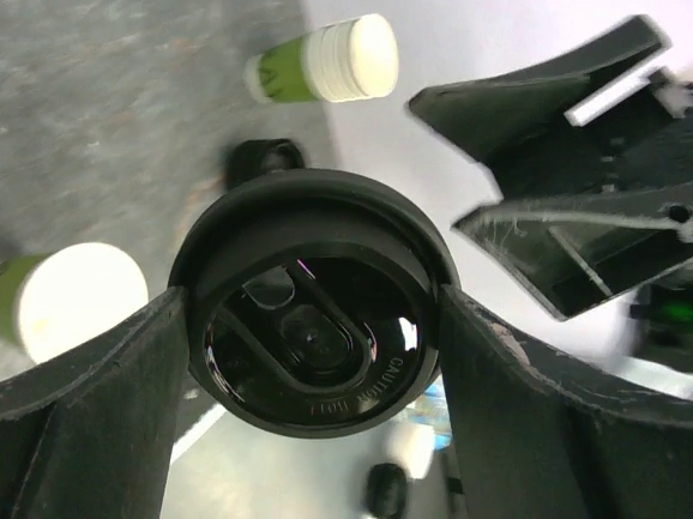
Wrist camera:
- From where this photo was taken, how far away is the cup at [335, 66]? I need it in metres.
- The cup at [335, 66] sits about 0.556 m away.
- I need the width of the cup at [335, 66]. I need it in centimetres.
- Close to 7.9 cm.
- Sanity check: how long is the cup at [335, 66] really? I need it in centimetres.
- Somewhere around 18.5 cm.
